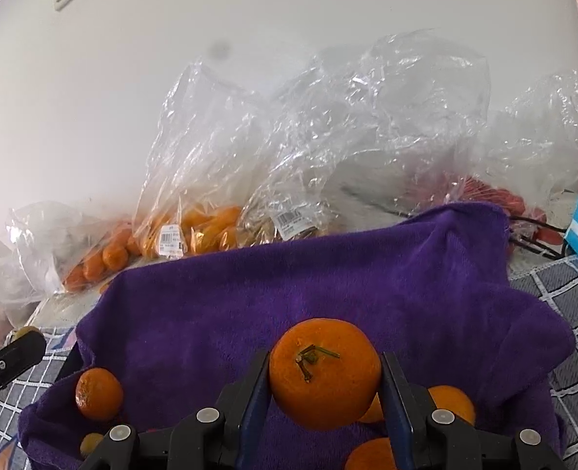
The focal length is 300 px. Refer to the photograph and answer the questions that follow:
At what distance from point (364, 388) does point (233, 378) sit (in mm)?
121

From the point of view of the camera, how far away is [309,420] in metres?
0.084

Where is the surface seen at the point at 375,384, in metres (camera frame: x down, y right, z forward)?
(0.050, 0.029, 0.089)

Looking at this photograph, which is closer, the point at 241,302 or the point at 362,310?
the point at 362,310

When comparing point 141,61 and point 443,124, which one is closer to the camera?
point 443,124

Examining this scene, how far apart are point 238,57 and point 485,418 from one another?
1.400 ft

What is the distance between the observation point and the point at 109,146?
40.8cm

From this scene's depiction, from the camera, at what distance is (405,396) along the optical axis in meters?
0.076

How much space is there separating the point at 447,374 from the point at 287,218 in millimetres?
190

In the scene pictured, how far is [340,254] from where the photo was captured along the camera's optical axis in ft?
0.787

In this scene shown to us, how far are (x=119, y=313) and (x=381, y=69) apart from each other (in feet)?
0.953

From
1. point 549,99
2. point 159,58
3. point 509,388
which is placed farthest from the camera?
point 159,58

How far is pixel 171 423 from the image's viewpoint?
15.7cm

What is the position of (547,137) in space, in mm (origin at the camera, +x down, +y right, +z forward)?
(-128, 282, 234)

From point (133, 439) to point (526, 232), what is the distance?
1.033 ft

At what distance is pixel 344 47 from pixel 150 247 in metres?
0.352

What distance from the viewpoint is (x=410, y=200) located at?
0.259 meters

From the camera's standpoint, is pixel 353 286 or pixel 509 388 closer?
pixel 509 388

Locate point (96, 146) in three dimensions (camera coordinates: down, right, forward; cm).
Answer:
(-15.9, -32.1, 41.0)

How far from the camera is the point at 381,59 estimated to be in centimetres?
14.5

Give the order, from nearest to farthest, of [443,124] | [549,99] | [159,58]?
[443,124], [549,99], [159,58]

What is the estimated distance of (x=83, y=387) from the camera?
15.8cm

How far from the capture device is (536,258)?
193mm
